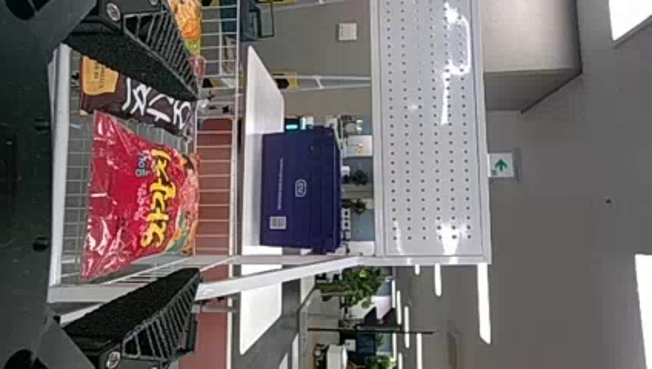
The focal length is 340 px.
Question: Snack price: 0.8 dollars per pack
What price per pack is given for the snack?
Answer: The snack costs 0.8 dollars per pack.

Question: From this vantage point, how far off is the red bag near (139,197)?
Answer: ~1.3 ft

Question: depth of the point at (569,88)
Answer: ~7.5 ft

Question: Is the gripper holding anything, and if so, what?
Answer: The gripper does not appear to be holding anything.

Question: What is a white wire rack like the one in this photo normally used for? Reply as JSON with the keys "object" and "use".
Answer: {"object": "white wire rack", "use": "holding and displaying goods"}

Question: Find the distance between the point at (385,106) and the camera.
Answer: ~1.9 ft

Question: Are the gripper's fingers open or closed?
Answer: The gripper is open, with its two fingers spread apart.

